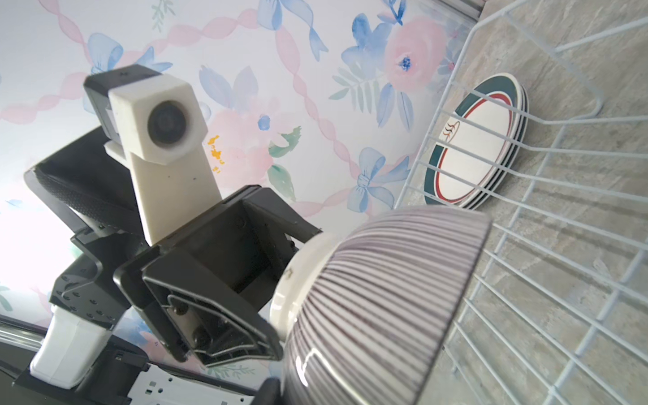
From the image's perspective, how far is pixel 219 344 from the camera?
159 millimetres

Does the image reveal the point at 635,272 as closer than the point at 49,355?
Yes

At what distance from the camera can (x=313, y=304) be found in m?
0.088

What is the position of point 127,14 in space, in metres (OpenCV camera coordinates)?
(-0.379, -0.340, 0.615)

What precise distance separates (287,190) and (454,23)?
19.36 inches

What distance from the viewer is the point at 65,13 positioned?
0.604m

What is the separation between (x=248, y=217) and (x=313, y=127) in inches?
20.07

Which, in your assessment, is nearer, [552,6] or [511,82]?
[511,82]

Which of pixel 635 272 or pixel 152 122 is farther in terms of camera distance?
pixel 635 272

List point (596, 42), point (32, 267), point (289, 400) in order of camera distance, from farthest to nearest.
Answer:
point (32, 267), point (596, 42), point (289, 400)

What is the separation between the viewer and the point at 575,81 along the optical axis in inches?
11.77

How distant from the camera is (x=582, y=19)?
32.2 centimetres

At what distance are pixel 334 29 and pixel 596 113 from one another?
51.6cm

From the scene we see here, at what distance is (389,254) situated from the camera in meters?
0.084

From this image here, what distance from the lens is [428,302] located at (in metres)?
0.069

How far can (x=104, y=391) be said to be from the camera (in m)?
0.393

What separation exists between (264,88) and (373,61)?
0.789ft

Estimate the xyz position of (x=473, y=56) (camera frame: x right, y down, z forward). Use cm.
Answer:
(26.7, -24.4, 55.0)

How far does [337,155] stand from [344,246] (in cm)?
60.5

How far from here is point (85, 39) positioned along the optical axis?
2.011 feet

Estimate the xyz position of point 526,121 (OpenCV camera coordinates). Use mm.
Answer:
(216, -80, 322)

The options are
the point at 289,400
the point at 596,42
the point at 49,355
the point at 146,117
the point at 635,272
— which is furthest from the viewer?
the point at 49,355

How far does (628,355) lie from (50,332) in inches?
19.91
